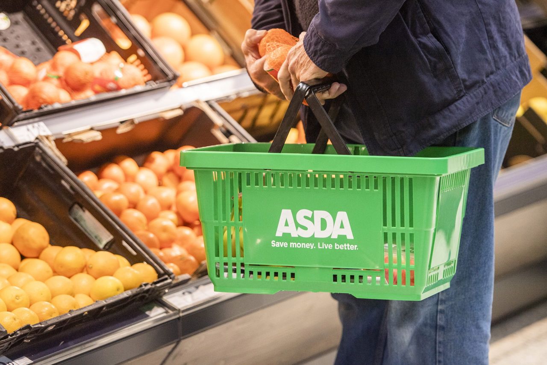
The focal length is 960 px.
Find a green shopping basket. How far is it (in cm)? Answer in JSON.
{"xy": [330, 214], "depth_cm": 146.8}
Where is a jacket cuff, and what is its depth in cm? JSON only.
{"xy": [324, 52], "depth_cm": 145.5}
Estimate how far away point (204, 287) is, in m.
1.99
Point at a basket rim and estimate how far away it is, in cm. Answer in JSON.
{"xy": [329, 160], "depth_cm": 142.3}
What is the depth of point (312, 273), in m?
1.50
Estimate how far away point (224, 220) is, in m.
1.52
